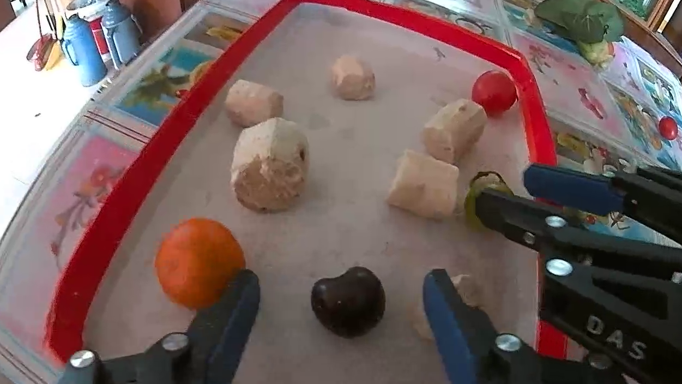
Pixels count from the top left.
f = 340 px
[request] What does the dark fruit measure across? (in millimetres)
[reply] Around 28 mm across.
